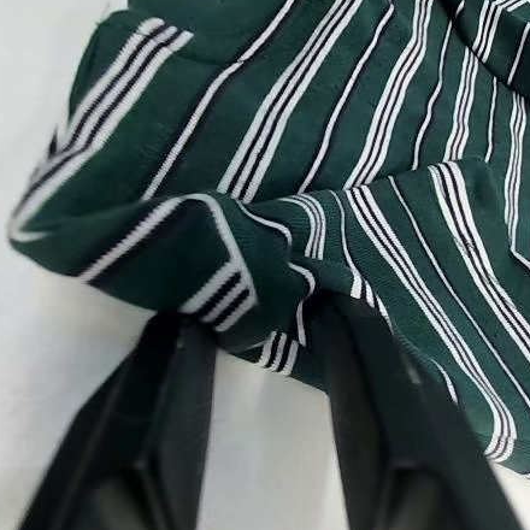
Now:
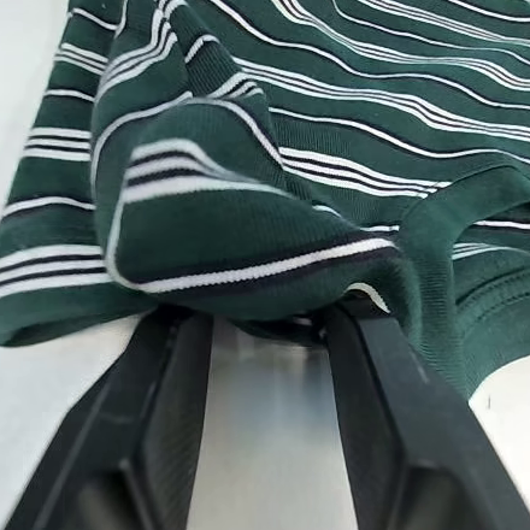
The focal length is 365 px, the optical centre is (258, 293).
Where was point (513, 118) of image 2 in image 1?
out of view
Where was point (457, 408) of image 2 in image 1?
on the gripper
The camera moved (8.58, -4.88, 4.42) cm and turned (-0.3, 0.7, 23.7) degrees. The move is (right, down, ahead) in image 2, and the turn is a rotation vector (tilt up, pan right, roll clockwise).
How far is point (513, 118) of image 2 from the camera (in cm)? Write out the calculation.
Same point in image 1: out of view, so can't triangulate
Depth by eye ≈ 16.9 cm
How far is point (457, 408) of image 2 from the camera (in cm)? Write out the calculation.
Same point in image 1: it moves with the camera, so can't triangulate
Depth by eye ≈ 5.9 cm
